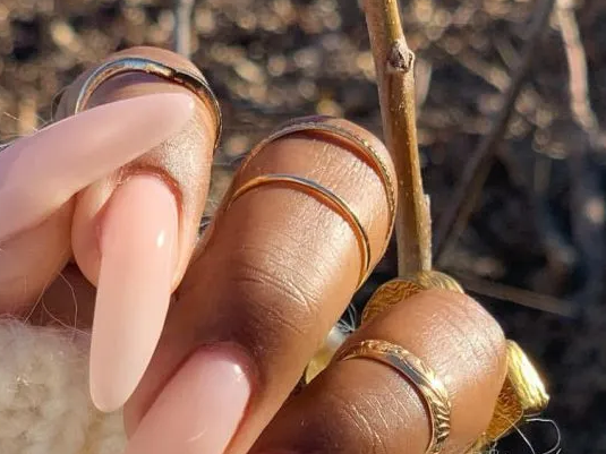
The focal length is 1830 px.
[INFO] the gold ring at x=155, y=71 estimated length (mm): 16
